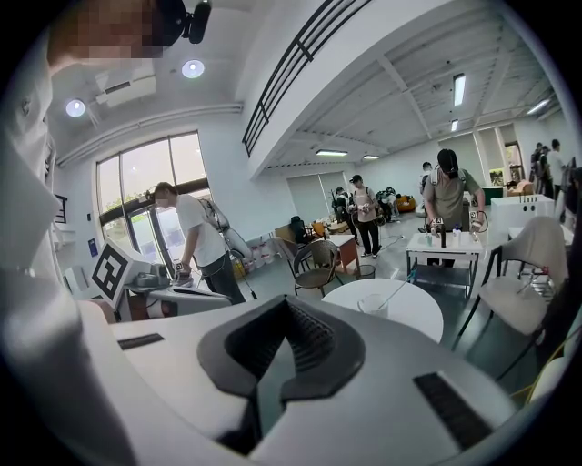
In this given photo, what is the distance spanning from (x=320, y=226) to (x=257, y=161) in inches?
100.90

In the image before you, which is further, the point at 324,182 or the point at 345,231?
the point at 324,182

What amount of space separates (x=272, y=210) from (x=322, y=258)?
3.02m

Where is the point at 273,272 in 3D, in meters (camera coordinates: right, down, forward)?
(-0.360, 1.005, 3.065)

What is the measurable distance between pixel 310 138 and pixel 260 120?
128.5 cm

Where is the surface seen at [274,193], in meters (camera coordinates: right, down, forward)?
(-0.476, -1.148, 4.336)

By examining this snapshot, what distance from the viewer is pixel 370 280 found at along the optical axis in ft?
2.08

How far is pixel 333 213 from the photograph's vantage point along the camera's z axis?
5562mm

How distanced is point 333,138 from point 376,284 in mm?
3634

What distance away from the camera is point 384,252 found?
8.622 ft

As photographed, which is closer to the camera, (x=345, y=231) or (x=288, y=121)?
(x=288, y=121)

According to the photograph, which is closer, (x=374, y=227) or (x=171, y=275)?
(x=374, y=227)

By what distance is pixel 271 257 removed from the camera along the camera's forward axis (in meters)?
3.69

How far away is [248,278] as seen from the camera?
3076 mm

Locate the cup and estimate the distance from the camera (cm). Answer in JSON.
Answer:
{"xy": [372, 307], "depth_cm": 37.6}

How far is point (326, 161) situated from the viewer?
5116 millimetres

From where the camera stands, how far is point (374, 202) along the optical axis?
96.15 inches

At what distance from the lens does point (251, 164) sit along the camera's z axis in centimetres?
356.0

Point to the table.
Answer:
(414, 319)
